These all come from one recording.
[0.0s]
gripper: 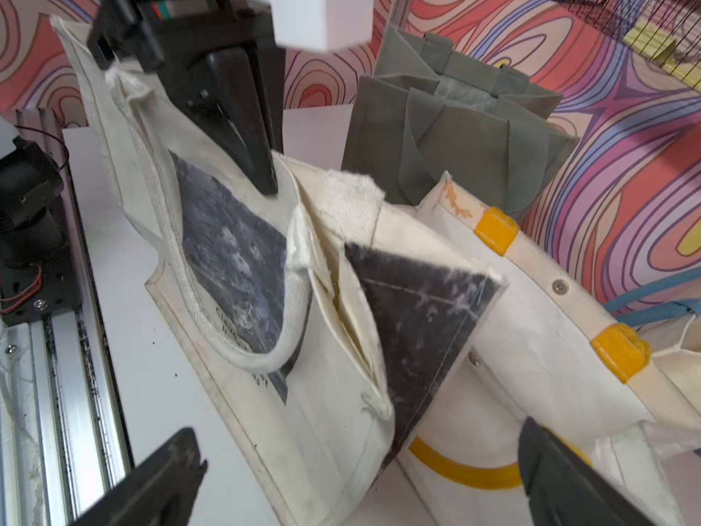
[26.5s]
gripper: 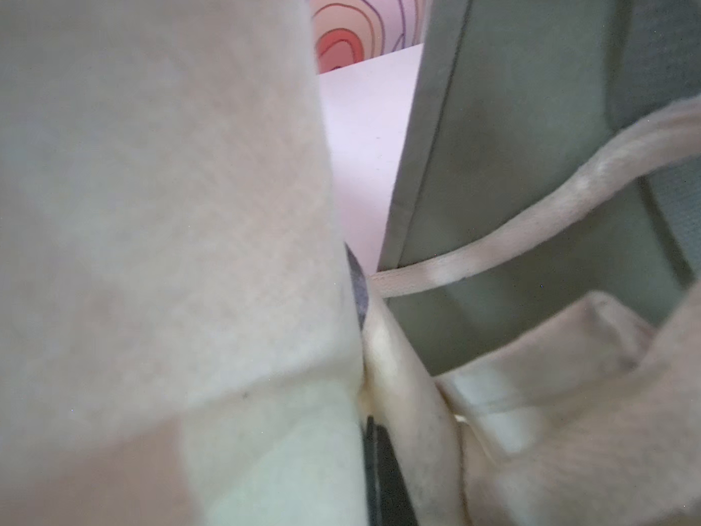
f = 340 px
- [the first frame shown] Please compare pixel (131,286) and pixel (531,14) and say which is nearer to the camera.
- pixel (131,286)
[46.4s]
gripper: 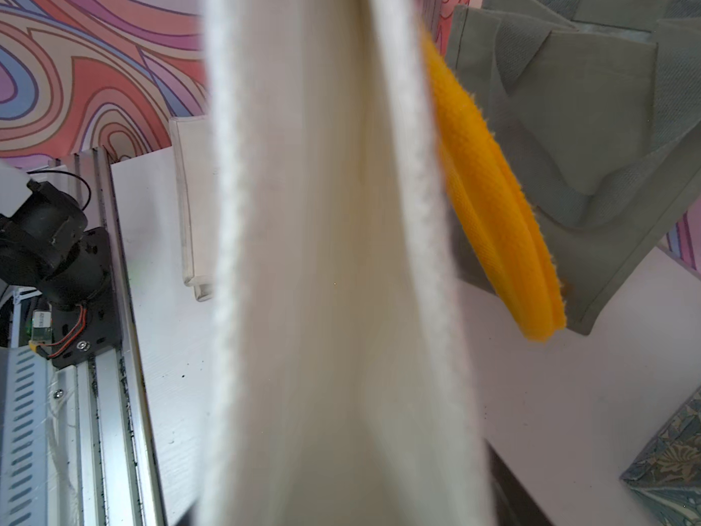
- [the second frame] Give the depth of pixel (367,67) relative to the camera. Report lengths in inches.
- 19.5 inches
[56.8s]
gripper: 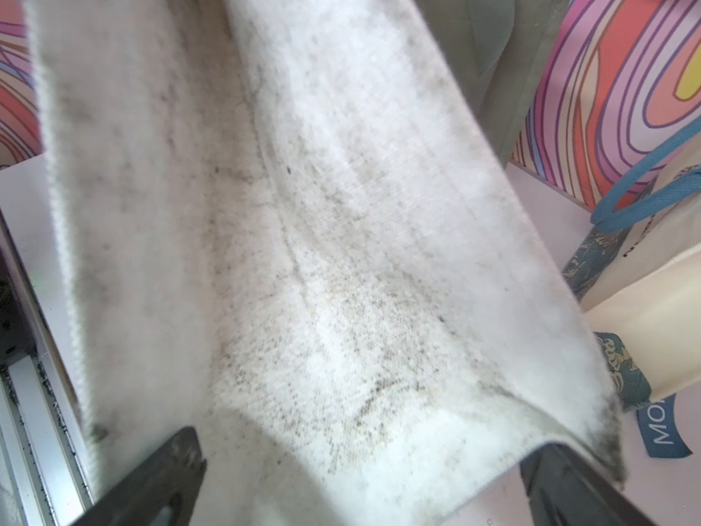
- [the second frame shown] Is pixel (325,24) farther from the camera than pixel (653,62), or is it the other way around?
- pixel (325,24)
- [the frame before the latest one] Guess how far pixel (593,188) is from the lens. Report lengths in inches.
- 12.3 inches
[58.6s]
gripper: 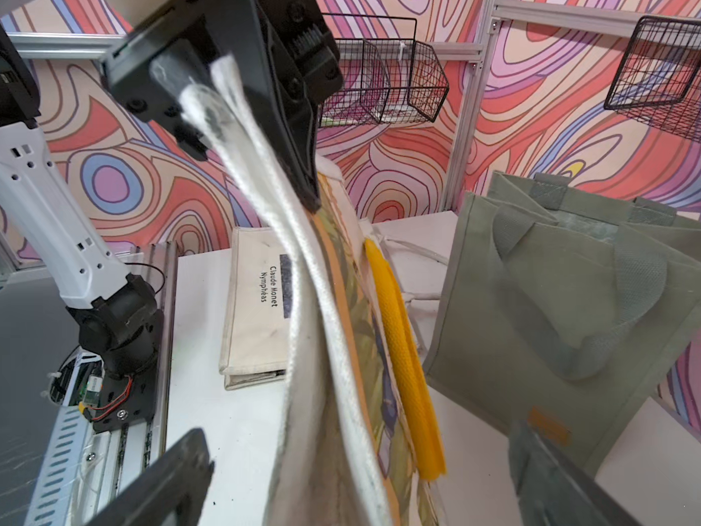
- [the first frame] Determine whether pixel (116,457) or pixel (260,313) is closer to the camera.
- pixel (260,313)
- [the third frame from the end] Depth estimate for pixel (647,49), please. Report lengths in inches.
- 9.5 inches
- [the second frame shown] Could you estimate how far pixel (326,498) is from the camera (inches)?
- 2.6 inches
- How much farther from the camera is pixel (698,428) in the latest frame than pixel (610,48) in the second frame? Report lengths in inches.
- 17.0 inches
